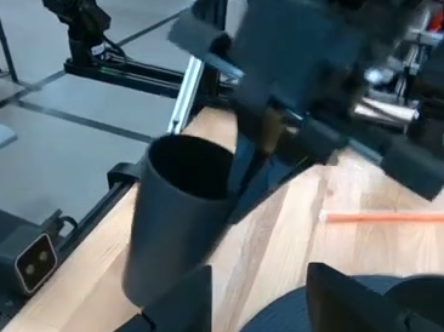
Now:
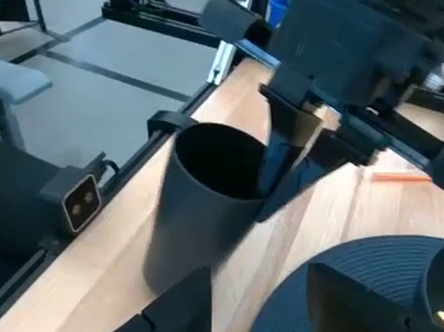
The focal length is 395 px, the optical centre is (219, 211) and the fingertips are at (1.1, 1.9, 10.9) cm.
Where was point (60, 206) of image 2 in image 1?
[12, 267]
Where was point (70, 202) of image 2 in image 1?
[24, 262]
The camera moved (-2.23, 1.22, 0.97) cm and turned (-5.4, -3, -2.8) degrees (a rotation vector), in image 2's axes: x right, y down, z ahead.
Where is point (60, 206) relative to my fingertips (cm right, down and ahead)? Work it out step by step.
Match in image 1: (12, 267)
Lens distortion: small
Corrected for the turn = (12, 267) rotated by (5.4, 3, 2.8) degrees = (38, 219)
Parallax in x = 38 - 60 = -22 px
Pixels from centre = 38 - 219 = -181 px
Depth = (focal length * move right - pixels from centre * move ahead) / parallax = (395 * (-2.23) - (-181) * 0.97) / (-22) = (-880.85 - (-175.57)) / (-22) = -705.28 / (-22) = 32.1 cm
Right of the camera = (x - centre x) * depth / focal length = (60 - 219) * 32.1 / 395 = -12.9 cm
Down from the camera = (y - centre y) * depth / focal length = (206 - 211) * 32.1 / 395 = -0.4 cm
Offset = (right, down, depth) - fingertips = (-12.9, -0.4, 32.1) - (1.1, 1.9, 10.9) = (-14.0, -2.3, 21.2) cm
Between the fingers? no
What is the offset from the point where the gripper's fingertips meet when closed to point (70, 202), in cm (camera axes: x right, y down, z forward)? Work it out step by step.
Match in image 1: (24, 262)
Lens distortion: small
Corrected for the turn = (24, 262) rotated by (5.4, 3, 2.8) degrees = (49, 215)
Parallax in x = 49 - 70 = -21 px
Pixels from centre = 49 - 219 = -170 px
Depth = (focal length * move right - pixels from centre * move ahead) / parallax = (395 * (-2.23) - (-170) * 0.97) / (-21) = (-880.85 - (-164.9)) / (-21) = -715.95 / (-21) = 34.1 cm
Right of the camera = (x - centre x) * depth / focal length = (70 - 219) * 34.1 / 395 = -12.9 cm
Down from the camera = (y - centre y) * depth / focal length = (202 - 211) * 34.1 / 395 = -0.8 cm
Offset = (right, down, depth) - fingertips = (-12.9, -0.8, 34.1) - (1.1, 1.9, 10.9) = (-14.0, -2.7, 23.2) cm
Between the fingers? no
